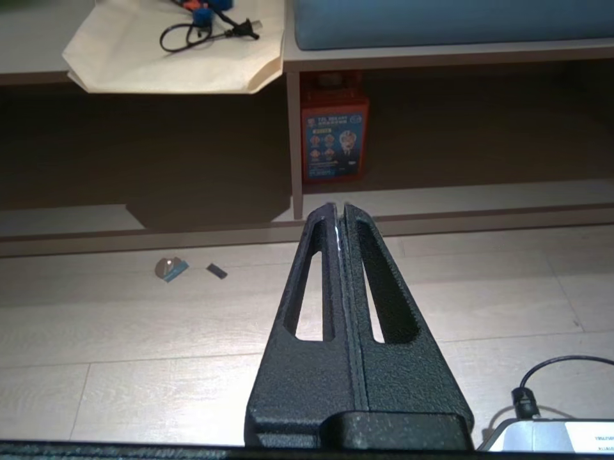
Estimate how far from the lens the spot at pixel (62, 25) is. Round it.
67 cm
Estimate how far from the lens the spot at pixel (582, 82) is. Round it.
113 cm
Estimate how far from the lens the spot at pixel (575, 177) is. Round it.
94 cm
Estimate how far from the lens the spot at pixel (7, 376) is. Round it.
74 cm
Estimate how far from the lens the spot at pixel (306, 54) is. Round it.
61 cm
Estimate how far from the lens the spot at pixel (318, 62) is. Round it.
61 cm
